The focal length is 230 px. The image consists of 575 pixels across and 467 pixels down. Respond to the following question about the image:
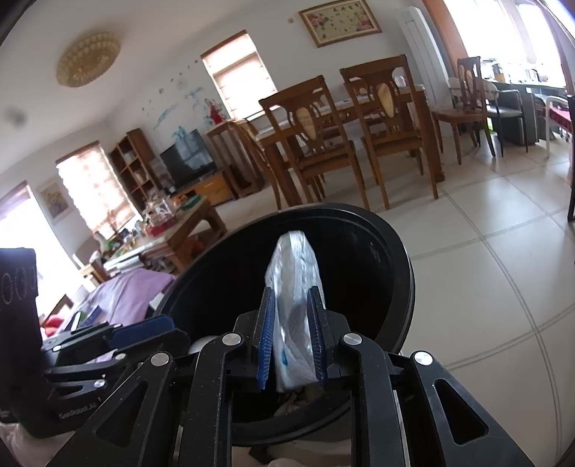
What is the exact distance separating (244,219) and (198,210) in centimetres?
58.0

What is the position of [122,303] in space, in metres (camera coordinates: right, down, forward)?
(-0.288, 0.120, 0.317)

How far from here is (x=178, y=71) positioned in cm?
280.3

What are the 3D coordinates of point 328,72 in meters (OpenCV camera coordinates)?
(0.575, -2.255, 2.641)

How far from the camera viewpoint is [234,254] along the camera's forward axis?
0.320 m

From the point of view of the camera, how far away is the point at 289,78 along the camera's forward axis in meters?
2.783

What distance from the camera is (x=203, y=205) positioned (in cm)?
218.1

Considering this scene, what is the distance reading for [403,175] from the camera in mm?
1896

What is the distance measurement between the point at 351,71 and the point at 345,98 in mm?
2042

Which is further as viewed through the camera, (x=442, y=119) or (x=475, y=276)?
(x=442, y=119)

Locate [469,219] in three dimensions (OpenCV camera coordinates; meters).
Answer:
(1.132, -0.098, 1.113)

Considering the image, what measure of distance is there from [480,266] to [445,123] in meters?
2.355

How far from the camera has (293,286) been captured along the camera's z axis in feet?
0.437

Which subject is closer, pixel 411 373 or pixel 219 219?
pixel 411 373

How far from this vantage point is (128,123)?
3.373 metres

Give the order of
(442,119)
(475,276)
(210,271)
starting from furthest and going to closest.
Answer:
(442,119) > (475,276) > (210,271)

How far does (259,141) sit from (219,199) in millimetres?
1854

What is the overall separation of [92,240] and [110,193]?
1.067 metres

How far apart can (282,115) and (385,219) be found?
2.412 meters

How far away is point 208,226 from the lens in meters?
2.450

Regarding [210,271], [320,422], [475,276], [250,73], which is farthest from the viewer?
[250,73]

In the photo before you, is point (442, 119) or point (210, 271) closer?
point (210, 271)

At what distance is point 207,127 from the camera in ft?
10.917
